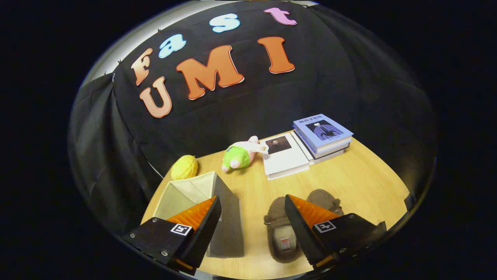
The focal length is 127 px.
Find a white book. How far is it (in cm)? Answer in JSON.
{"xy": [283, 155], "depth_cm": 48.6}
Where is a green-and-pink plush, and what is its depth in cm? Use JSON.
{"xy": [239, 154], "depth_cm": 48.7}
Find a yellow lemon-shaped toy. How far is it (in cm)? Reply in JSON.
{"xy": [185, 166], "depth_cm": 57.8}
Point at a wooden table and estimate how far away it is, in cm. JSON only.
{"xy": [349, 182], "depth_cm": 28.8}
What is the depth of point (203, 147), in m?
0.859
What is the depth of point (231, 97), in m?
0.692
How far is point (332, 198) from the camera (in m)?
0.225
